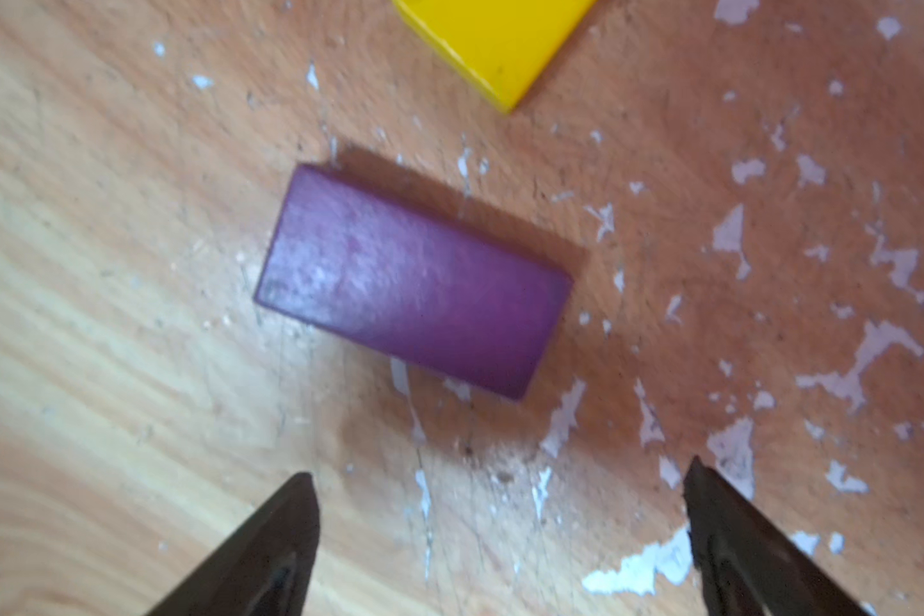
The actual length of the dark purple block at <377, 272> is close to 2 inches.
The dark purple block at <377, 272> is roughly 1 inch across.
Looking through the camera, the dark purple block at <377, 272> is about 3 inches away.
